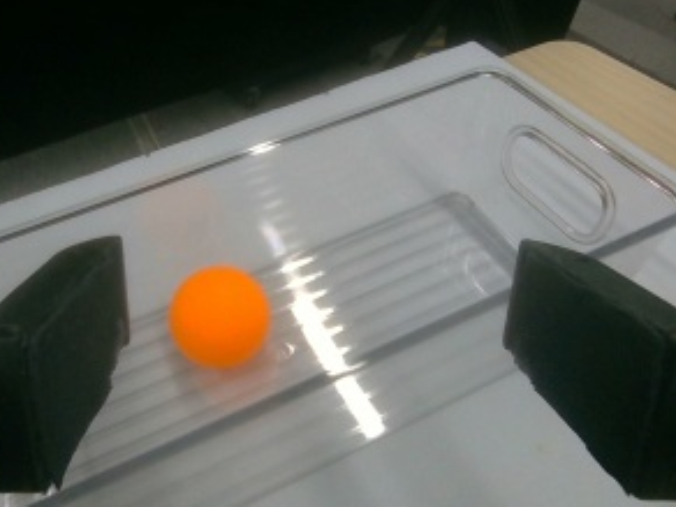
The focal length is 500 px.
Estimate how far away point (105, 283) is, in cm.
8.5
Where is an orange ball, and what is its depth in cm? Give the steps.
Location: (221, 318)
Edge pixels: (219, 267), (219, 369)
Apparent size = 369 - 267 = 102 px
Actual size ≈ 3.9 cm
Depth = focal length × actual size / apparent size = 500 × 3.9 / 102 = 19.1 cm
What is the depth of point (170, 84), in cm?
119.0
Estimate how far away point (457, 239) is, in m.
0.24
